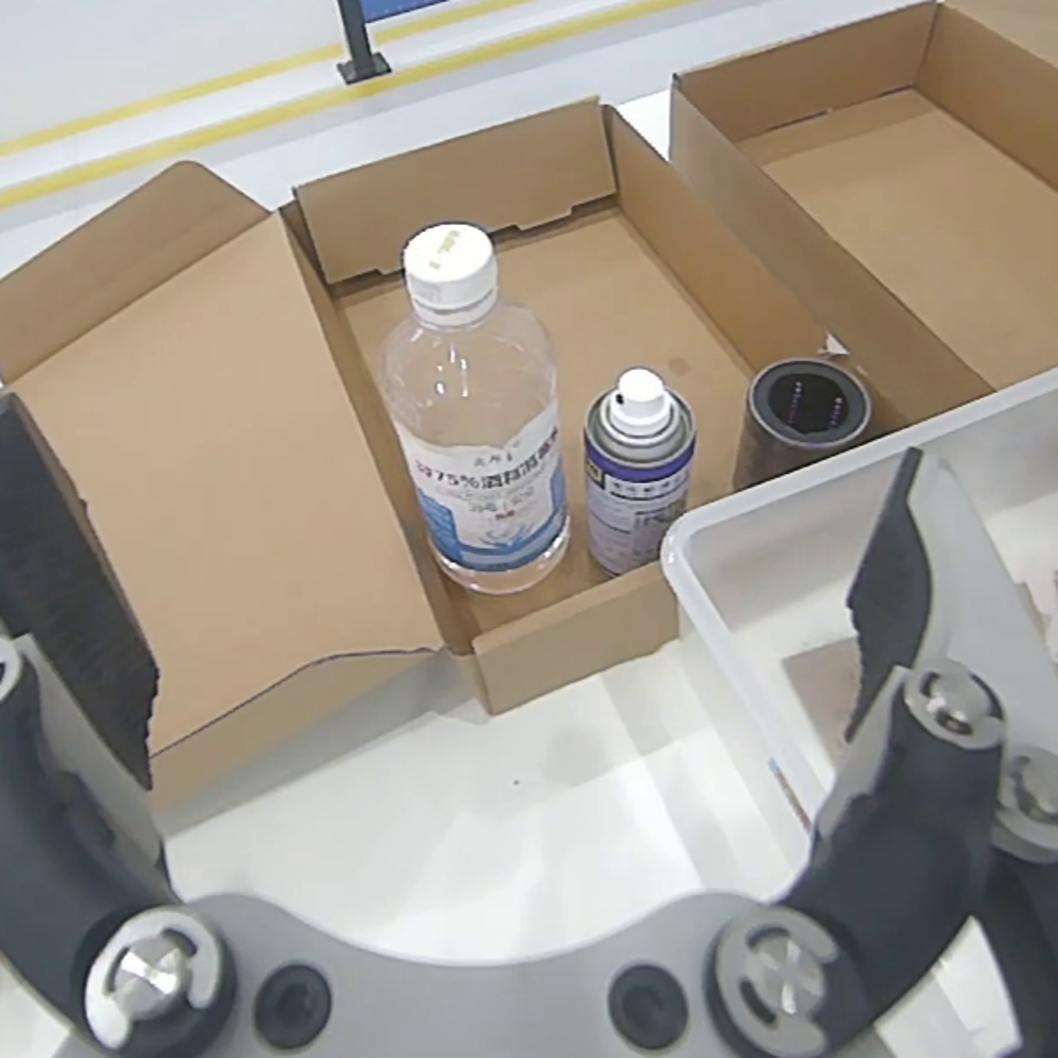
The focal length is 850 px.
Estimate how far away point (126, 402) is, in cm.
46.2
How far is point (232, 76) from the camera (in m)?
2.37
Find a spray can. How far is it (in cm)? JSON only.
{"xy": [639, 439], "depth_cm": 32.8}
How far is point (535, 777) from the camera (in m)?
0.35
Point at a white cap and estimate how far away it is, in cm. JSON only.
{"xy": [452, 264], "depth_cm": 27.6}
